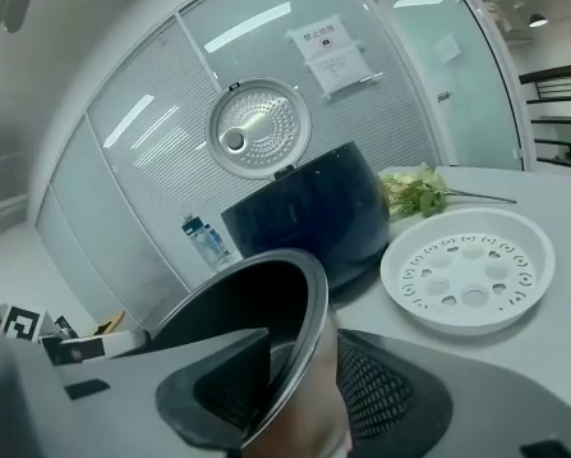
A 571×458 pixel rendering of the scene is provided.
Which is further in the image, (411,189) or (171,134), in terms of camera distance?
(171,134)

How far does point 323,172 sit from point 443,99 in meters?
1.543

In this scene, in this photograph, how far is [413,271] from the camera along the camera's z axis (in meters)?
0.251

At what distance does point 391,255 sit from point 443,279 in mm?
83

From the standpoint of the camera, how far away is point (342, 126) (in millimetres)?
1039

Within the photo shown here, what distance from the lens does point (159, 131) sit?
3.698 ft

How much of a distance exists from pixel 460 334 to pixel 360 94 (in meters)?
1.256

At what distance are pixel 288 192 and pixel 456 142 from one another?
1.668 meters

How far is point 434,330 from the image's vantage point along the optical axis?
16.0 centimetres

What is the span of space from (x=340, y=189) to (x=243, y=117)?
36.9 centimetres

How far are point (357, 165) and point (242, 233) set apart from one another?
19.0 cm

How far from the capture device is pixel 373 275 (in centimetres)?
29.8

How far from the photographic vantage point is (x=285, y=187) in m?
0.227

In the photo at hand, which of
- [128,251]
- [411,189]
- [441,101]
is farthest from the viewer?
[128,251]

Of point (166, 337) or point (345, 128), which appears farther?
point (345, 128)

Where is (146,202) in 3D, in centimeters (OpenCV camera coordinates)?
(-107.4, -20.6, 131.5)

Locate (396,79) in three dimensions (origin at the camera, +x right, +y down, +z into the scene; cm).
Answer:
(65.9, -92.0, 89.3)

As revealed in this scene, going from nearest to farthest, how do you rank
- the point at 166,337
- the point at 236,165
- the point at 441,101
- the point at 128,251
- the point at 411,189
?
1. the point at 166,337
2. the point at 411,189
3. the point at 236,165
4. the point at 441,101
5. the point at 128,251

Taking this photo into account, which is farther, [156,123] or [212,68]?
[156,123]

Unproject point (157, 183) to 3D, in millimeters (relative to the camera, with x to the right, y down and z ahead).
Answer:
(-929, -331, 1255)

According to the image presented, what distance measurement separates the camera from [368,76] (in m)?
0.904

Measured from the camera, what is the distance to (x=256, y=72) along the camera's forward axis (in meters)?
0.965

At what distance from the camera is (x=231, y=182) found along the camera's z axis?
121.5 centimetres
